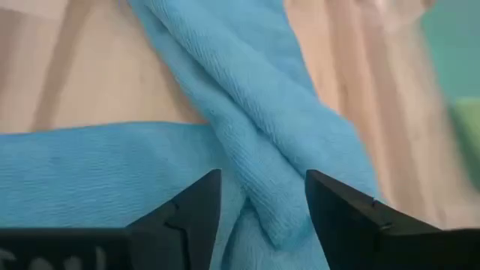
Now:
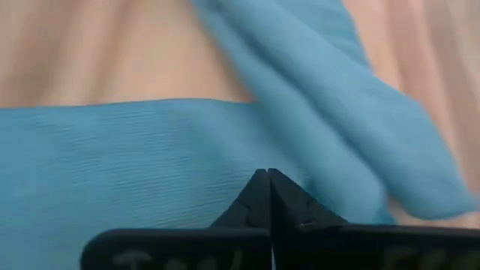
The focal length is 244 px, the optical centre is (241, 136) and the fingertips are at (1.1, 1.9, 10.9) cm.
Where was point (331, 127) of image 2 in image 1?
[269, 145]
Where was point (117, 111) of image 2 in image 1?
[63, 137]
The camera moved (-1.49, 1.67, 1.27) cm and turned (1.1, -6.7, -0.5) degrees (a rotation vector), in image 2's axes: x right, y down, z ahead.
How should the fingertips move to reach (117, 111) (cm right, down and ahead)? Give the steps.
Match in image 1: (63, 137)
Lens distortion: small
With the camera's turn undone = (63, 137) rotated by (-1.1, 6.7, 0.5) degrees = (103, 140)
Disparity in y = 140 - 111 = 29 px
Pixels from centre = 140 - 136 = 4 px
Depth = (focal length · move down - pixels from centre · move ahead) / disparity = (244 · 1.67 - 4 · 1.27) / 29 = (407.48 - 5.08) / 29 = 402.4 / 29 = 13.9 cm
Right of the camera = (x - centre x) · depth / focal length = (117 - 241) · 13.9 / 244 = -7.1 cm
Down from the camera = (y - centre y) · depth / focal length = (111 - 136) · 13.9 / 244 = -1.4 cm
Offset = (right, down, depth) - fingertips = (-7.1, -1.4, 13.9) - (1.1, 1.9, 10.9) = (-8.2, -3.3, 3.0) cm
Between the fingers? no
